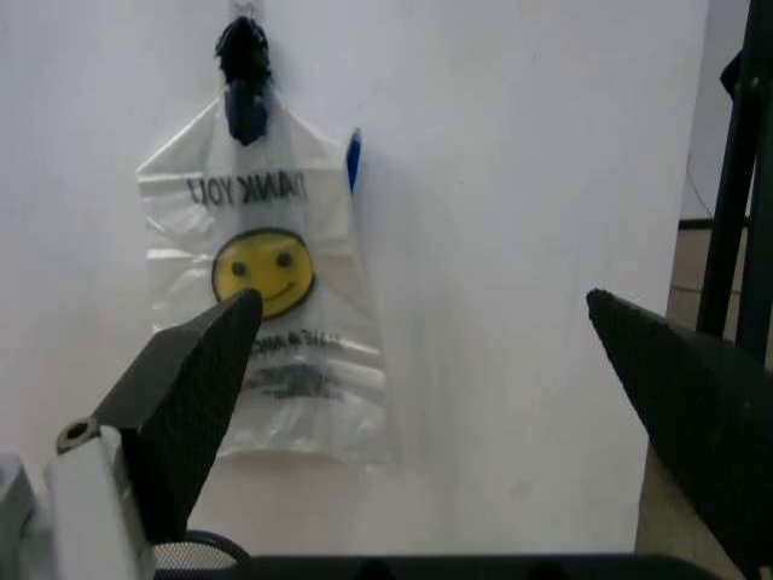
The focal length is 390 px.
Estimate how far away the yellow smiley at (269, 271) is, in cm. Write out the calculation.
True size ≈ 12.5 cm
Edge pixels: (219, 251), (310, 288)
Size in the image = √((310 - 219)² + (288 - 251)²) = 98 px
Depth = focal length · true size / size in the image = 390 · 12.5 / 98 = 49.7 cm
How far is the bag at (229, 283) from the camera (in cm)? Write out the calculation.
True size ≈ 29.5 cm
Edge pixels: (149, 292), (361, 270)
Size in the image = √((361 - 149)² + (292 - 270)²) = 213 px
Depth = focal length · true size / size in the image = 390 · 29.5 / 213 = 54.0 cm
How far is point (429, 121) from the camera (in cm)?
49.6
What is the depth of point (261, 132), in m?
0.485
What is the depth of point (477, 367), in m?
0.576
